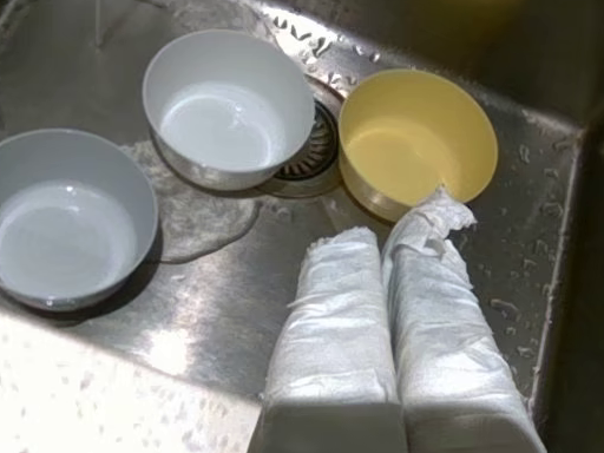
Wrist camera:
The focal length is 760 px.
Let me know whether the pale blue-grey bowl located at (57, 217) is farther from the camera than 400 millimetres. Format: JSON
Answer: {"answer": true}
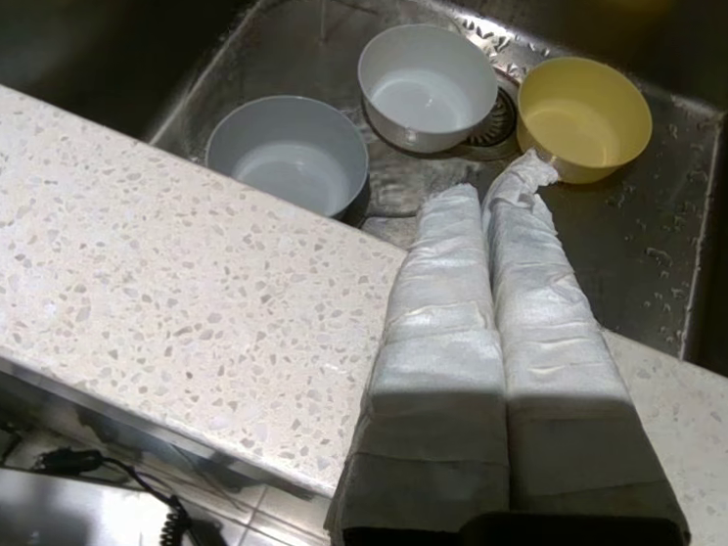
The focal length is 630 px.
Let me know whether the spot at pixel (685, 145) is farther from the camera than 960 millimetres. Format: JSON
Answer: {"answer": false}
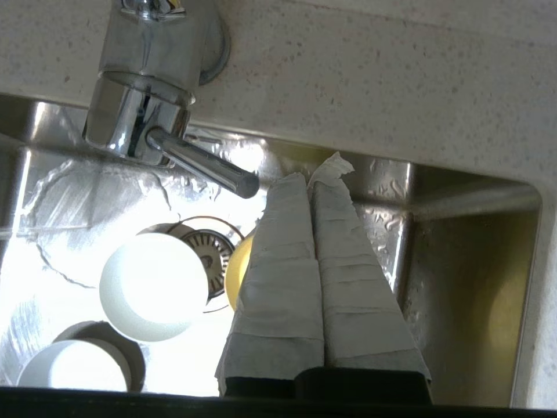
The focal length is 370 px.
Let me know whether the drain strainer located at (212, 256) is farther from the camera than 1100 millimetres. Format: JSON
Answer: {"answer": false}
